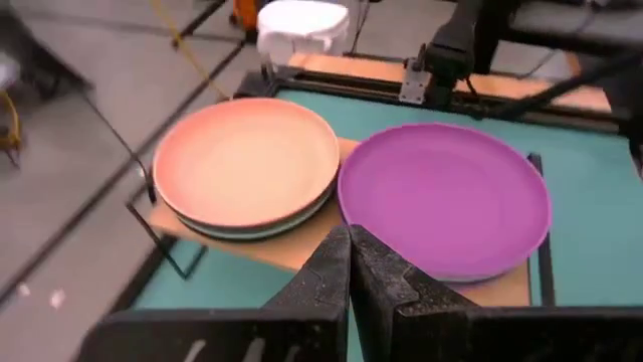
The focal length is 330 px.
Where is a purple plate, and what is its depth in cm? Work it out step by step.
Position in the image: (443, 191)
Opposite edges: (362, 142), (531, 250)
Size in pixels = sqrt((531 - 362)**2 + (250 - 142)**2) = 201 px
Physical size ~ 19.1 cm
Distance from the camera = focal length * physical size / size in pixels = 330 * 19.1 / 201 = 31.4 cm
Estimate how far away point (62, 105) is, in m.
2.223
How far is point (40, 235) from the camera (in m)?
1.548
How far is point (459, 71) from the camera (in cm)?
59.1
